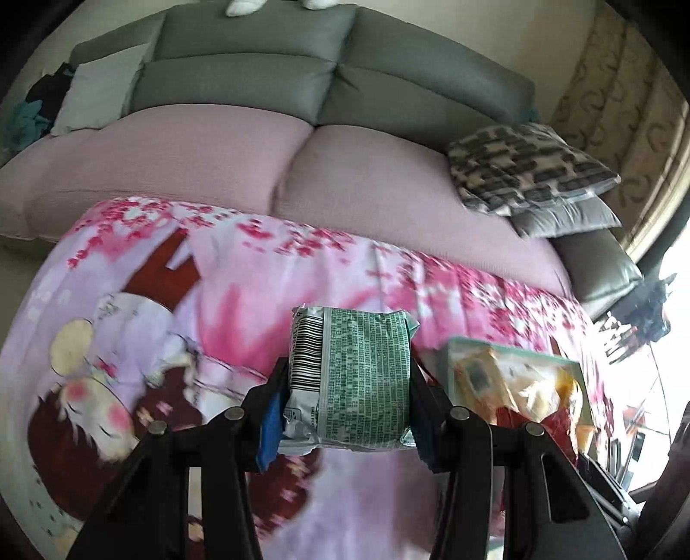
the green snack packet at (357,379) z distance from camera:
99mm
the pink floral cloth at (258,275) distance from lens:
273mm
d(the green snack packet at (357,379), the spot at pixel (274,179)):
459mm
